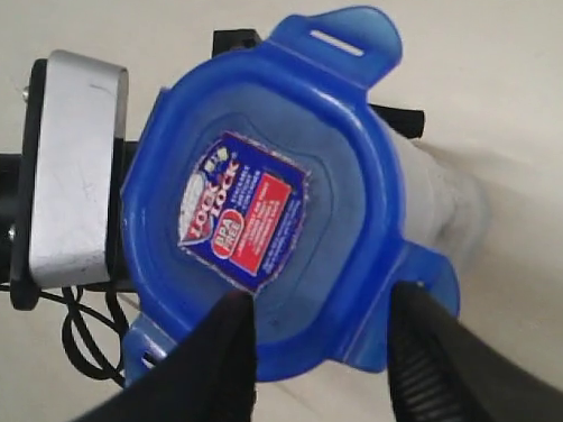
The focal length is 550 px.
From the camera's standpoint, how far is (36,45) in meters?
0.47

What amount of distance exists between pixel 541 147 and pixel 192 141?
0.19 m

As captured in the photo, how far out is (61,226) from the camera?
0.18 m

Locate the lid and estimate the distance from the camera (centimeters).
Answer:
(266,187), 14.8 centimeters

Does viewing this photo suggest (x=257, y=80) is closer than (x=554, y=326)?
Yes

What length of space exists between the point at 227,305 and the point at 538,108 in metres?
0.23

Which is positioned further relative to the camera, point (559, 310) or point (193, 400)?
point (559, 310)

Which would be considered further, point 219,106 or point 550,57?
point 550,57

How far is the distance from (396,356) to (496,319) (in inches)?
7.65

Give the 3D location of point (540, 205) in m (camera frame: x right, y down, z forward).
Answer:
(0.128, -0.003, 0.271)

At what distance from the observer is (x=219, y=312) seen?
103 mm

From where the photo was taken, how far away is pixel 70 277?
181 mm

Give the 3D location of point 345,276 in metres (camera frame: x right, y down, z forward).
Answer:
(0.016, 0.016, 0.138)

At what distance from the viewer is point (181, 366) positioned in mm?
84

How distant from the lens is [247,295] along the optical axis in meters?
0.11

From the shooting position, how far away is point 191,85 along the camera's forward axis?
0.524ft

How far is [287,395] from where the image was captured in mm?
337

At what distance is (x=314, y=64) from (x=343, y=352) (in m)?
0.07
